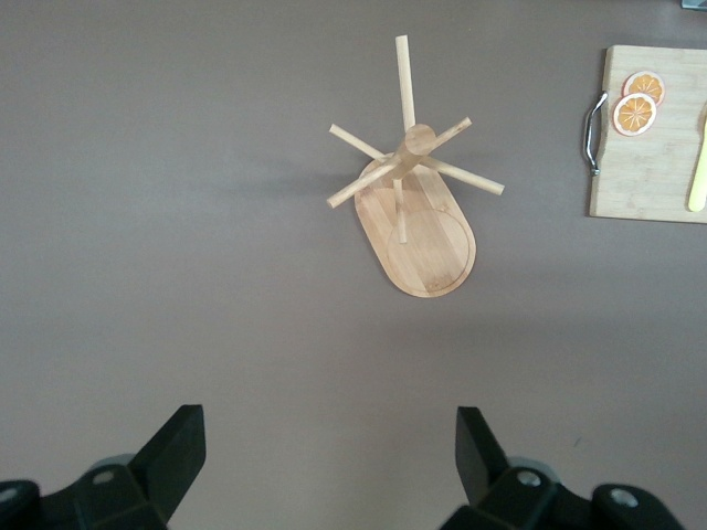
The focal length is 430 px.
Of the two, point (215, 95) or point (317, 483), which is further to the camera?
point (317, 483)

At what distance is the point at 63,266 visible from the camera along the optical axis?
2.037ft

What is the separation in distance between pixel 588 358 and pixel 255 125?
1.991ft

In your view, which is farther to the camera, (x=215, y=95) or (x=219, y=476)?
(x=219, y=476)

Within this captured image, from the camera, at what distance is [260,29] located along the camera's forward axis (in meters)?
0.595

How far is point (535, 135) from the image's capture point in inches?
24.32

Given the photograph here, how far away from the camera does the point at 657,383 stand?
0.661m

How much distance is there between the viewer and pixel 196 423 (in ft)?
0.478

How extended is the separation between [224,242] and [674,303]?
2.244 ft

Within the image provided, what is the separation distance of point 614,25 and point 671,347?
484mm

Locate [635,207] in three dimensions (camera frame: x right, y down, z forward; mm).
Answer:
(404, -91, 616)

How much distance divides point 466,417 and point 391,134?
0.527 meters

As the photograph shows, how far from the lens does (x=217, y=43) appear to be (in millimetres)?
595

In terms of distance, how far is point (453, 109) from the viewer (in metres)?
0.612

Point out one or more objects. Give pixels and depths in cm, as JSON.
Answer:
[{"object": "rack", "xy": [413, 209], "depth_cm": 61.4}]

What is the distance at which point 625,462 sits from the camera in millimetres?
672

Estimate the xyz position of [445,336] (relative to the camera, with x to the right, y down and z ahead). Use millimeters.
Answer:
(134, 100, 645)

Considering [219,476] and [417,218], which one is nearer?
[417,218]
